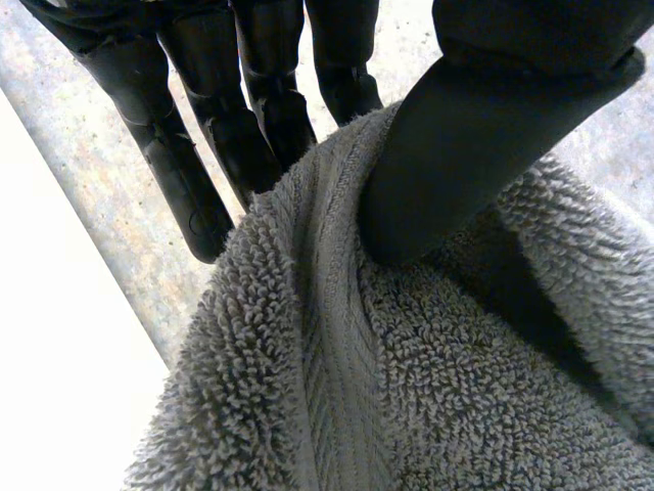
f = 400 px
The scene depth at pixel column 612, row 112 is 805 millimeters.
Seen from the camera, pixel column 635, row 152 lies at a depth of 810 millimeters.
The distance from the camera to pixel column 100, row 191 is 745 millimeters.
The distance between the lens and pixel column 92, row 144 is 743 millimeters.
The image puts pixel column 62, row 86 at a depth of 736 millimeters.
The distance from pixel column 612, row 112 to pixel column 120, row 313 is 1035 millimeters.
